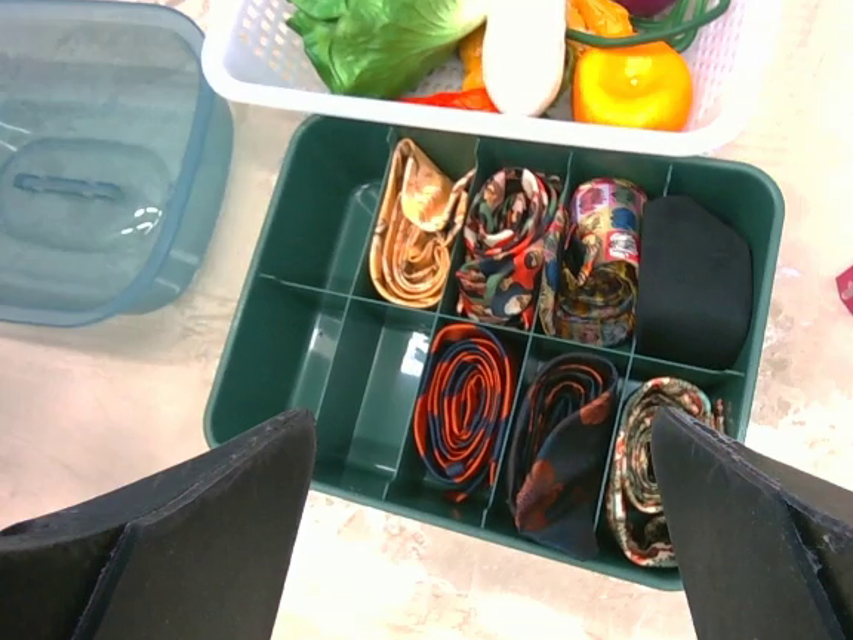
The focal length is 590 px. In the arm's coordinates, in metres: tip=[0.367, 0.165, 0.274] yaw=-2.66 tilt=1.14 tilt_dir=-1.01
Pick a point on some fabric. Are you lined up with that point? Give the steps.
Fabric: at (560, 436)
Going straight down, the gripper lands at: (539, 462)
Offset right in the picture ~ 0.011 m
Offset up in the picture ~ 0.015 m
Picture right, in the arm's axes = (cos(yaw), sin(yaw)) = (cos(-2.66), sin(-2.66)) = (-0.886, -0.463)
Picture up, in the arm's axes = (-sin(yaw), cos(yaw)) = (0.463, -0.886)
Move = offset right * picture right + offset up * picture up = 0.011 * (-0.886, -0.463) + 0.015 * (0.463, -0.886) = (-0.003, -0.018) m
Goal = tip + move = (0.367, 0.165) + (-0.003, -0.018) = (0.364, 0.147) m
Length of the move = sqrt((-0.003)**2 + (-0.018)**2) = 0.018 m
Lined up (within 0.02 m)? 0.018 < 0.02, so yes
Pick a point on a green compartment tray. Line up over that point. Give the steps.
Green compartment tray: at (317, 344)
Going straight down, the gripper lands at: (539, 462)
Offset right in the picture ~ -0.169 m
Offset up in the picture ~ 0.093 m
Picture right, in the arm's axes = (cos(yaw), sin(yaw)) = (cos(-2.66), sin(-2.66)) = (-0.886, -0.463)
Picture up, in the arm's axes = (-sin(yaw), cos(yaw)) = (0.463, -0.886)
Move = offset right * picture right + offset up * picture up = -0.169 * (-0.886, -0.463) + 0.093 * (0.463, -0.886) = (0.193, -0.004) m
Goal = tip + move = (0.367, 0.165) + (0.193, -0.004) = (0.560, 0.161) m
Length of the move = sqrt(0.193**2 + (-0.004)**2) = 0.193 m
Lined up already (within 0.02 m)? 0.193 >= 0.02, so no
